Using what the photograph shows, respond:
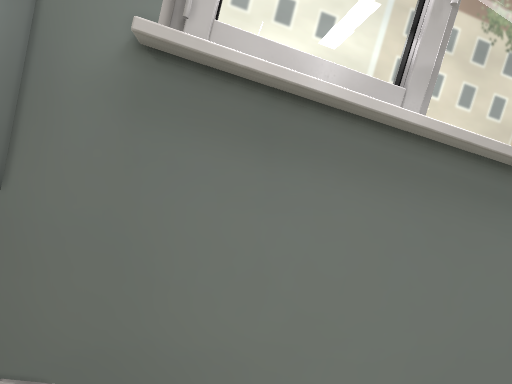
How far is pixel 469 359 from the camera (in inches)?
31.81

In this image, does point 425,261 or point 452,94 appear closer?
point 425,261

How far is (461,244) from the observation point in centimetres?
75.2

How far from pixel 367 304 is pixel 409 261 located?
0.166m

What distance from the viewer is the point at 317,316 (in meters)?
0.709

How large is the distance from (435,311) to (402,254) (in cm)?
21.4

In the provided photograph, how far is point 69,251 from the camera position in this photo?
59.2 cm

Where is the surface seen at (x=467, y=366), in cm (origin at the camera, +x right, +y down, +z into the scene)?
(64.6, 53.3, 81.0)

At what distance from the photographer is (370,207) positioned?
2.277 feet

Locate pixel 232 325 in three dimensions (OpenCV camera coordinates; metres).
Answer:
(-0.060, 0.339, 0.674)

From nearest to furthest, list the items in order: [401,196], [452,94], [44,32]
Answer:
[44,32] < [401,196] < [452,94]

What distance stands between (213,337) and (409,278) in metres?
0.554

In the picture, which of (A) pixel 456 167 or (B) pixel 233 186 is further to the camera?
(A) pixel 456 167

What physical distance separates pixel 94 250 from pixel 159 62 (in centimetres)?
44.2

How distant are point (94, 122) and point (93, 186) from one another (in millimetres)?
138

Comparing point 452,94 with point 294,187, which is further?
point 452,94

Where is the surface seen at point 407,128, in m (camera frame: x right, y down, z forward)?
(0.376, -0.158, 0.659)

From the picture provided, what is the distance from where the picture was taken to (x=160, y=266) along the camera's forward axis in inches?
24.71

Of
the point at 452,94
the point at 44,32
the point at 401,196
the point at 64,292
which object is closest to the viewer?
the point at 44,32

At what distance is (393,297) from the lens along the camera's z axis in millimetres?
739

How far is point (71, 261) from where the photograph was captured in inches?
23.44

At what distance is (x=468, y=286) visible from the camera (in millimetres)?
774

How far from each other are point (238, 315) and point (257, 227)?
0.762 feet
